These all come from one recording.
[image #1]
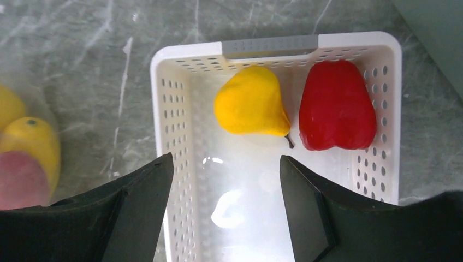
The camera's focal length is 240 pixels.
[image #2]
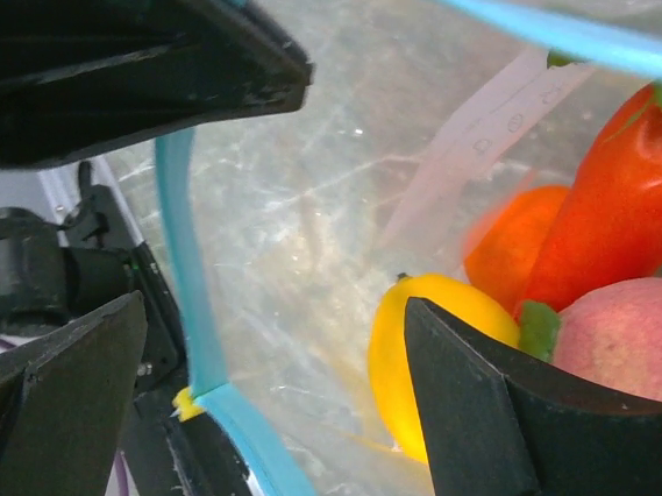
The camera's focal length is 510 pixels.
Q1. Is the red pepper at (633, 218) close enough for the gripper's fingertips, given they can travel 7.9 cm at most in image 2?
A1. No.

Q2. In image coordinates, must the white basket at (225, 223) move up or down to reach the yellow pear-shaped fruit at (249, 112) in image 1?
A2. Up.

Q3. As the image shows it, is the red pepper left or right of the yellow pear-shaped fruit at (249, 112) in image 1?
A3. Right.

